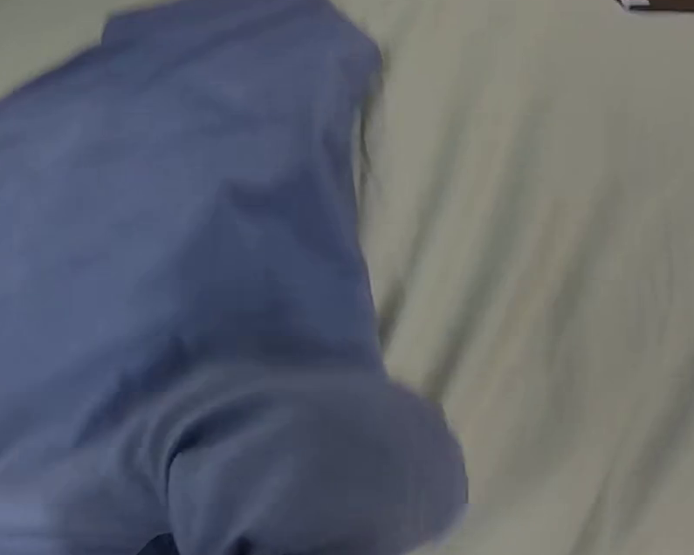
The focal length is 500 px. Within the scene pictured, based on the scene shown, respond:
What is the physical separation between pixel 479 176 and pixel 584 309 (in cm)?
9.4

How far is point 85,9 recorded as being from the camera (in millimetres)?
514

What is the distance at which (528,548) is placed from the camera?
0.583 ft

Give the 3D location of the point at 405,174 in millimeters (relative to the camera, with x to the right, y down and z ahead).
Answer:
(35, -59, 285)

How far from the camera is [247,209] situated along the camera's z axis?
0.896 ft

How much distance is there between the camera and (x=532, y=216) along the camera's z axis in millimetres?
261

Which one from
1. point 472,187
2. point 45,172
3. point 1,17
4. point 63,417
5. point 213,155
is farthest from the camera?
point 1,17

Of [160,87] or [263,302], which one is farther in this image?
[160,87]

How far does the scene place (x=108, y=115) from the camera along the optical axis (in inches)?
13.93

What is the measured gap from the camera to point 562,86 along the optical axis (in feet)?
1.03

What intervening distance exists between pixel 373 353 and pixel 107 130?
0.892ft

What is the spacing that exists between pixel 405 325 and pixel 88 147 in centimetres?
27.5

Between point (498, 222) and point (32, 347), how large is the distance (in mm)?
276

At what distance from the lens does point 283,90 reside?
31.8cm

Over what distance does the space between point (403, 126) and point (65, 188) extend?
0.795 ft

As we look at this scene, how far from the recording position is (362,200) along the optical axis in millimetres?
278

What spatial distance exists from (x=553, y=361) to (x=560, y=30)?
0.904 ft

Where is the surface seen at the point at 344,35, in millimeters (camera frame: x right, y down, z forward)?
(7, -184, 357)

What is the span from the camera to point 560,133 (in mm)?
291

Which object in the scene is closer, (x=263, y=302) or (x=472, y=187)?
(x=263, y=302)

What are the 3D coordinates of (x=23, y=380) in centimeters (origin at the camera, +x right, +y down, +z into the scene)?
(-18.6, 5.8, 23.9)

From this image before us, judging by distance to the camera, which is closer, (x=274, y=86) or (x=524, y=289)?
(x=524, y=289)

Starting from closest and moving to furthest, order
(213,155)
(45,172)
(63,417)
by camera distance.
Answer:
(63,417) < (213,155) < (45,172)
